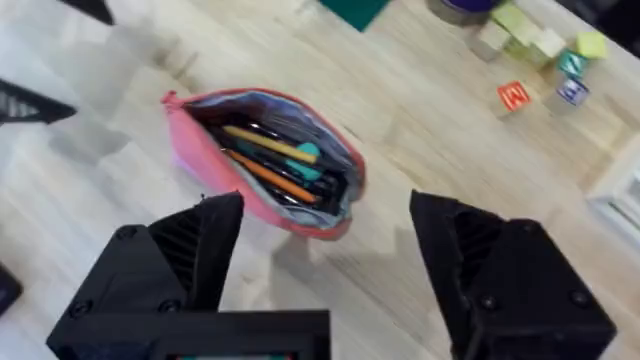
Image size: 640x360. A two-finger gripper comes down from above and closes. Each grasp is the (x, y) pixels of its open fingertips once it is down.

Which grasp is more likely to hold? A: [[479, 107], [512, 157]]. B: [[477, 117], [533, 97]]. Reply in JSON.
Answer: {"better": "B", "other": "slips"}

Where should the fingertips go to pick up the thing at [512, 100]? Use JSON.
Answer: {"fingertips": [[490, 80], [516, 126]]}

